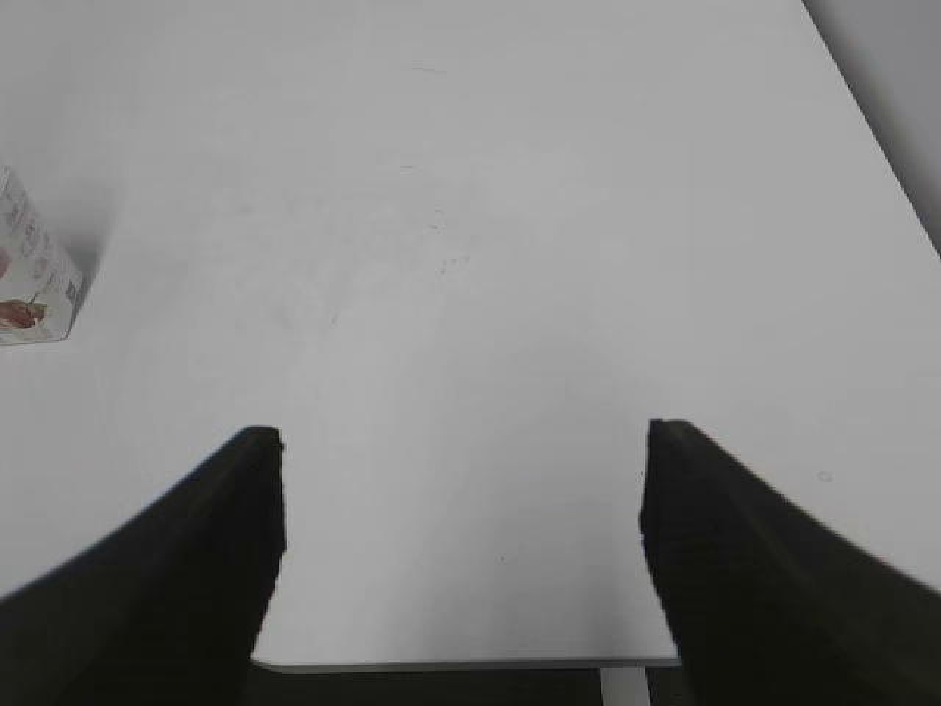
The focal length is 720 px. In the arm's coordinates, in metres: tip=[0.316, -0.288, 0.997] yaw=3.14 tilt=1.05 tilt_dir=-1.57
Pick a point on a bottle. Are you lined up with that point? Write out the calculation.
Bottle: at (31, 280)
Going straight down, the gripper lands at: (466, 699)
Error right in the image ≈ -0.224 m
Error up in the image ≈ 0.198 m
Image right, in the arm's axes = (cos(yaw), sin(yaw)) = (cos(3.14), sin(3.14)) = (-1.000, 0.002)
Image up, in the arm's axes = (-sin(yaw), cos(yaw)) = (-0.002, -1.000)
Move = error right × image right + error up × image up = -0.224 × (-1.000, 0.002) + 0.198 × (-0.002, -1.000) = (0.224, -0.198) m
New position = tip + move = (0.316, -0.288) + (0.224, -0.198) = (0.540, -0.486) m
Distance to move = √(0.224² + (-0.198)²) = 0.299 m
Lined up (within 0.02 m)? 0.299 ≥ 0.02, so no
